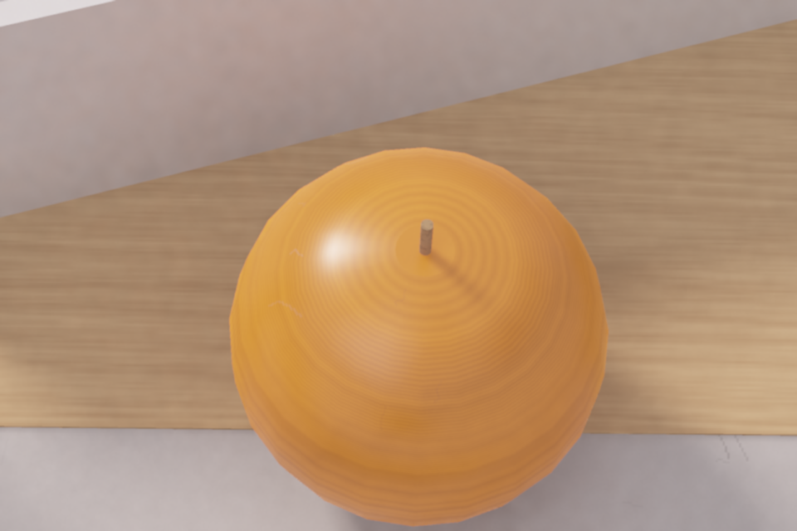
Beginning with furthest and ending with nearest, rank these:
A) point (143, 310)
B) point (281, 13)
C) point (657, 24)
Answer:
point (657, 24)
point (143, 310)
point (281, 13)

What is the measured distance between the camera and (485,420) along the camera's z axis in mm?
305

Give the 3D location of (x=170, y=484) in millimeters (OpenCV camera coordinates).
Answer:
(-55, 53, 365)

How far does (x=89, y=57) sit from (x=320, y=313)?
0.094 m

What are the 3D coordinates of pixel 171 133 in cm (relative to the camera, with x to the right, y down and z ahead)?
(-5.8, -3.4, 39.1)

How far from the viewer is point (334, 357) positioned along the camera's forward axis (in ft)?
0.998

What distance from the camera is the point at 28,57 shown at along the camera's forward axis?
348mm

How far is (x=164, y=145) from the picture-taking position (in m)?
0.394

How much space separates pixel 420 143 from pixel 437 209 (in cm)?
10.2

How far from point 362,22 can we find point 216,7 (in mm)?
40

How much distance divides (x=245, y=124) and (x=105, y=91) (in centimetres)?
4.3

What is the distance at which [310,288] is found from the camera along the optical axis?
309 millimetres

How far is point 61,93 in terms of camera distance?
36.3 centimetres

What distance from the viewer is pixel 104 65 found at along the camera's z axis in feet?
1.176

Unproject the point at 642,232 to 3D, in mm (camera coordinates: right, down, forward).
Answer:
(64, -9, 401)

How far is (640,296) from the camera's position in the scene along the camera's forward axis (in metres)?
0.392

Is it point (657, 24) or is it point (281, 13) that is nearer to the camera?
point (281, 13)

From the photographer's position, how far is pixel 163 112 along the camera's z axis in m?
0.382

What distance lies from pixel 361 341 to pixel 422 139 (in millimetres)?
122

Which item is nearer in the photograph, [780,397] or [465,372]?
[465,372]

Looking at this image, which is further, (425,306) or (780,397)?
(780,397)

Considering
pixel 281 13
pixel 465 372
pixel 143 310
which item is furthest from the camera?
pixel 143 310

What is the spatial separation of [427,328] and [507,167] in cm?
11.8
